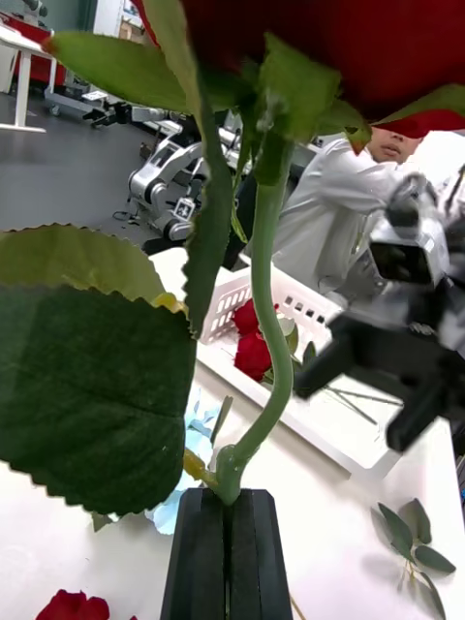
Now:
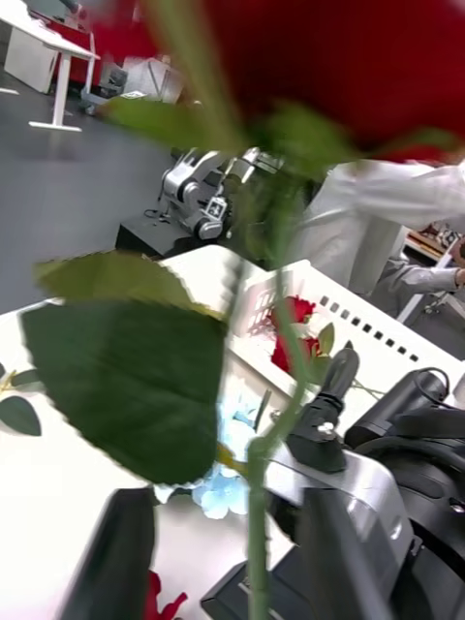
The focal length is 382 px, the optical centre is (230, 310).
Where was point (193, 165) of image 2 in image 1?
[160, 165]
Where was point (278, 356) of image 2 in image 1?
[241, 359]
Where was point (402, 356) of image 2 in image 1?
hidden
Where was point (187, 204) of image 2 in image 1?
[155, 206]
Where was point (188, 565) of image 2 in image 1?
[142, 586]
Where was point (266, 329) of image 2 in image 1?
[230, 332]
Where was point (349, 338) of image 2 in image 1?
[311, 338]
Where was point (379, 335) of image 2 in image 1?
hidden
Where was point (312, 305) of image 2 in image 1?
[275, 306]
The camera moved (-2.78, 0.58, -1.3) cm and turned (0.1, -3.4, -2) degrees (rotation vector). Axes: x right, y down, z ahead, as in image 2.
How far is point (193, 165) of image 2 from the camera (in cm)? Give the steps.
Match in image 1: (160, 165)
Lens distortion: small
With the camera's turn undone = (160, 165) rotated by (-0.1, 3.4, 2) degrees = (188, 165)
Shift in x = 188 − 193 = -5 px, too small to triangulate
Depth by eye ≈ 195.9 cm
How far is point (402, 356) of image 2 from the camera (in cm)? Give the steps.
Match in image 1: hidden, so can't triangulate
Depth by eye ≈ 71.8 cm
